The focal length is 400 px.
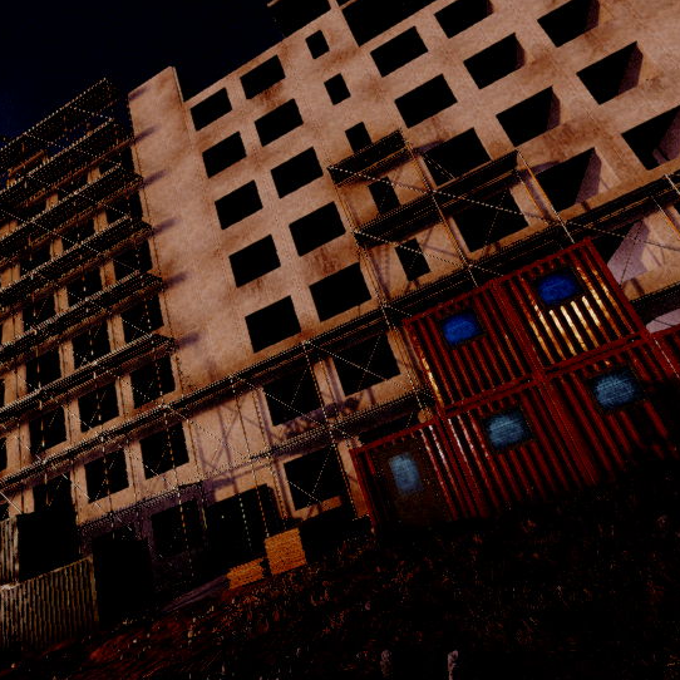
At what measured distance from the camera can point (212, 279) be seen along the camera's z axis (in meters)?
23.5

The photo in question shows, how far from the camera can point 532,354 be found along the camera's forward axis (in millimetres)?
9139

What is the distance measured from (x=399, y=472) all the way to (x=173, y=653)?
583cm

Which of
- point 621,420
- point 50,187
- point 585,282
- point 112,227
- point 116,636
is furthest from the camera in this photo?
point 50,187

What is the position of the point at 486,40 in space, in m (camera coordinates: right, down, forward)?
(7.73, -15.77, 20.34)

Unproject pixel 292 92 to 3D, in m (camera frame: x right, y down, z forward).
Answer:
(-2.82, -15.15, 24.36)

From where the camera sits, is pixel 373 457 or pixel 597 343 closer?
pixel 597 343

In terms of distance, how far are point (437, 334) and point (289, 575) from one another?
8.02 m

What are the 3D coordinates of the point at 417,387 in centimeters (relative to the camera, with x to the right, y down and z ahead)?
(351, 211, 1798)

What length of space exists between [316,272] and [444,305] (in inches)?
467

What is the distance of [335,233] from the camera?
2546 cm

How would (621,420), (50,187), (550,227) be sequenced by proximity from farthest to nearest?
(50,187), (550,227), (621,420)

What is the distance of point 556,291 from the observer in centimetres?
929

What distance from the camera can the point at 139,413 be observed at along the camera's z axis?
76.5ft

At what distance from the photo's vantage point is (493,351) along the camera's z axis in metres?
9.56

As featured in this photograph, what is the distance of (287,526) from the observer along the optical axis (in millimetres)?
18846

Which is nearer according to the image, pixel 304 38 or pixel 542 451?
pixel 542 451

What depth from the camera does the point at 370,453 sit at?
33.2ft

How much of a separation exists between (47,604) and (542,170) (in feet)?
89.0

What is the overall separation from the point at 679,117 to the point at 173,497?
1214 inches

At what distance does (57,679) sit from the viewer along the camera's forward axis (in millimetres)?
9872

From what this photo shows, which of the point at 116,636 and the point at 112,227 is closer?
the point at 116,636

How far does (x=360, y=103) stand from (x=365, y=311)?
12.3 metres
